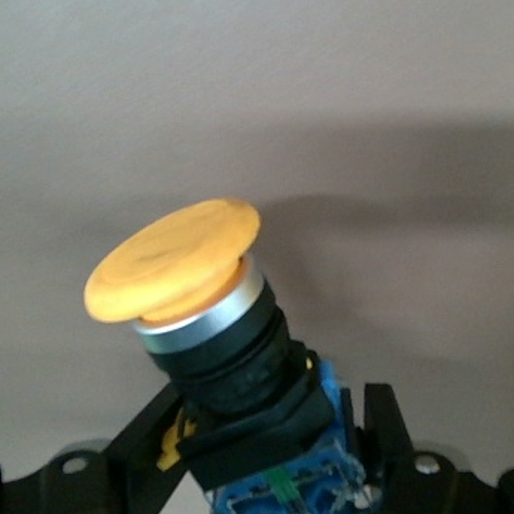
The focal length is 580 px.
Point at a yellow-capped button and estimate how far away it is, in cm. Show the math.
Pixel: (178, 264)
Edge pixels: (94, 316), (258, 218)
Span in the image = √((258 - 94)² + (316 - 218)²) = 191 px
Real span ≈ 4.0 cm
Distance from the camera = focal length · real span / span in the image = 580 · 4.0 / 191 = 12.1 cm
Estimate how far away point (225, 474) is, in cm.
12.2
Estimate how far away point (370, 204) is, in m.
0.16
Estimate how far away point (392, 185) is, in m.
0.16
